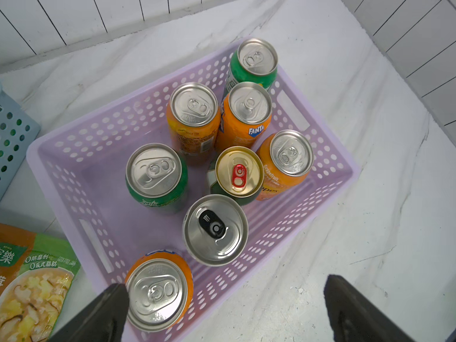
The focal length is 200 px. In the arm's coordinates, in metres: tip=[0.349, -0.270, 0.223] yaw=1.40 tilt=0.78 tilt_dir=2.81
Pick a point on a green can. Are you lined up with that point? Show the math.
Green can: pixel (253, 67)
Going straight down, the gripper lands at: (192, 257)
Offset right in the image ≈ 0.061 m
Offset up in the image ≈ 0.216 m
Image right, in the arm's axes = (cos(yaw), sin(yaw)) = (cos(1.40), sin(1.40)) = (0.170, 0.985)
Image up, in the arm's axes = (-sin(yaw), cos(yaw)) = (-0.985, 0.170)
Move = offset right · image right + offset up · image up = 0.061 · (0.170, 0.985) + 0.216 · (-0.985, 0.170) = (-0.202, 0.097) m
Target = tip + move = (0.349, -0.270) + (-0.202, 0.097) = (0.147, -0.173) m
Distance to move = √((-0.202)² + 0.097²) = 0.224 m
Lined up (within 0.02 m)? 0.224 ≥ 0.02, so no
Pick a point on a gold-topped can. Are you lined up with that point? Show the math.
Gold-topped can: pixel (235, 173)
Going straight down, the gripper lands at: (192, 257)
Offset right in the image ≈ 0.036 m
Offset up in the image ≈ 0.085 m
Image right, in the arm's axes = (cos(yaw), sin(yaw)) = (cos(1.40), sin(1.40)) = (0.170, 0.985)
Image up, in the arm's axes = (-sin(yaw), cos(yaw)) = (-0.985, 0.170)
Move = offset right · image right + offset up · image up = 0.036 · (0.170, 0.985) + 0.085 · (-0.985, 0.170) = (-0.078, 0.050) m
Target = tip + move = (0.349, -0.270) + (-0.078, 0.050) = (0.271, -0.220) m
Distance to move = √((-0.078)² + 0.050²) = 0.093 m
Lined up (within 0.02 m)? 0.093 ≥ 0.02, so no
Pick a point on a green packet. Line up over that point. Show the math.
Green packet: pixel (1, 317)
Going straight down, the gripper lands at: (192, 257)
Offset right in the image ≈ -0.222 m
Offset up in the image ≈ -0.058 m
Image right, in the arm's axes = (cos(yaw), sin(yaw)) = (cos(1.40), sin(1.40)) = (0.170, 0.985)
Image up, in the arm's axes = (-sin(yaw), cos(yaw)) = (-0.985, 0.170)
Move = offset right · image right + offset up · image up = -0.222 · (0.170, 0.985) + (-0.058) · (-0.985, 0.170) = (0.019, -0.229) m
Target = tip + move = (0.349, -0.270) + (0.019, -0.229) = (0.368, -0.499) m
Distance to move = √(0.019² + (-0.229)²) = 0.230 m
Lined up before moving (within 0.02 m)? 0.230 ≥ 0.02, so no
